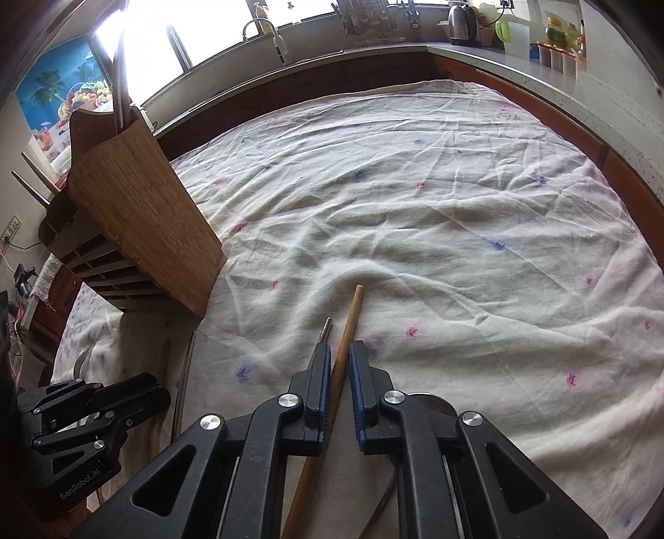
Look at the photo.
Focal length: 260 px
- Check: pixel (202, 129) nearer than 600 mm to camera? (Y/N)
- N
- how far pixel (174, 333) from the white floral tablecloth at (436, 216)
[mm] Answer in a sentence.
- As the crow flies, pixel (174, 333) to the white floral tablecloth at (436, 216) is 210 mm.
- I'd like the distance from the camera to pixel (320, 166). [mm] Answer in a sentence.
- Seen from the camera, pixel (320, 166) lies at a depth of 236 mm.
